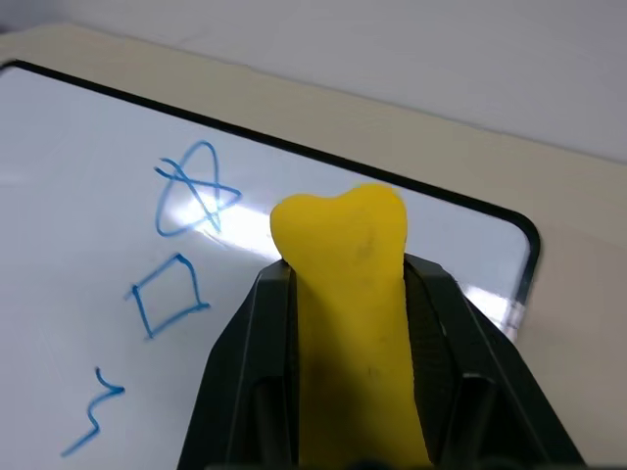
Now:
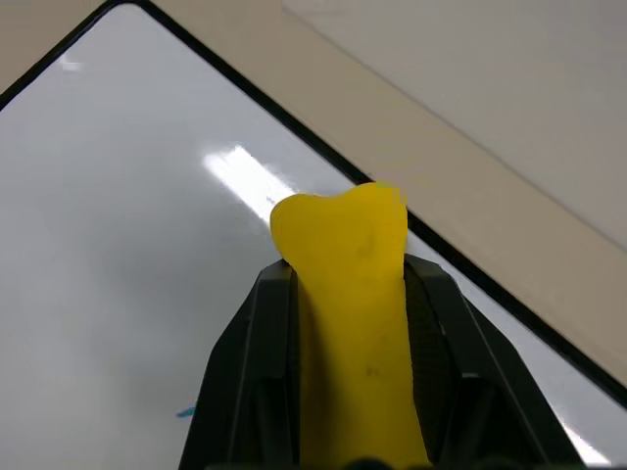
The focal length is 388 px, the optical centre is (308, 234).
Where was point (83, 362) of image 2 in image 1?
[36, 306]
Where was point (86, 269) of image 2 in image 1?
[20, 250]
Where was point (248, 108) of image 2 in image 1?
[91, 108]
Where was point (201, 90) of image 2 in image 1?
[57, 109]
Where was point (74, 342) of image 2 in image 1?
[26, 297]
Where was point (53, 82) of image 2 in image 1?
out of view
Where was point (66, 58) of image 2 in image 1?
out of view
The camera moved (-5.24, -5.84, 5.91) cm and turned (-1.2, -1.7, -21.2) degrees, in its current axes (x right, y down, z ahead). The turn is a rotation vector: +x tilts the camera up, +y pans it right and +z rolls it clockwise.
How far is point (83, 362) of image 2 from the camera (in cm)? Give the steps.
Match in image 1: (36, 306)
Lens distortion: small
Without the rotation = (36, 306) rotated by (1.2, 1.7, 21.2) degrees = (47, 198)
Shift in y = 198 − 362 = -164 px
Pixels from centre = 198 − 234 = -36 px
Depth = (focal length × move down − pixels from centre × move ahead) / shift = (388 × (-5.84) − (-36) × 5.91) / (-164) = (-2265.92 − (-212.76)) / (-164) = -2053.16 / (-164) = 12.5 cm
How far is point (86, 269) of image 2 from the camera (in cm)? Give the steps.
Match in image 1: (20, 250)
Lens distortion: small
Without the rotation = (20, 250) rotated by (1.2, 1.7, 21.2) degrees = (51, 141)
Shift in y = 141 − 269 = -128 px
Pixels from centre = 141 − 234 = -93 px
Depth = (focal length × move down − pixels from centre × move ahead) / shift = (388 × (-5.84) − (-93) × 5.91) / (-128) = (-2265.92 − (-549.63)) / (-128) = -1716.29 / (-128) = 13.4 cm
